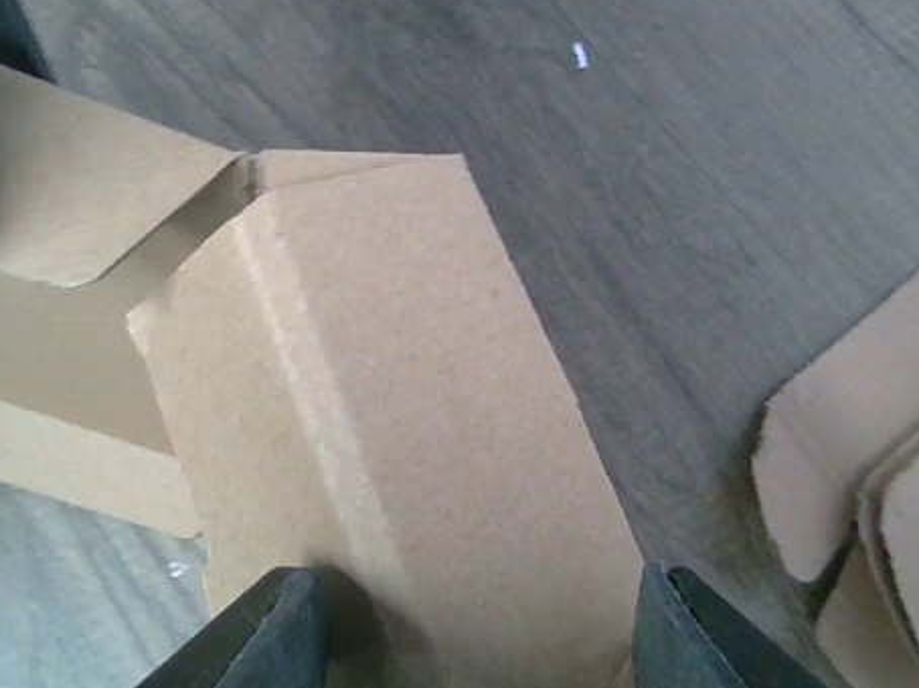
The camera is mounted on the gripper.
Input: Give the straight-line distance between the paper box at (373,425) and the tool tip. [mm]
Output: 26mm.
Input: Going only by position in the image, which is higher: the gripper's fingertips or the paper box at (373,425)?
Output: The paper box at (373,425).
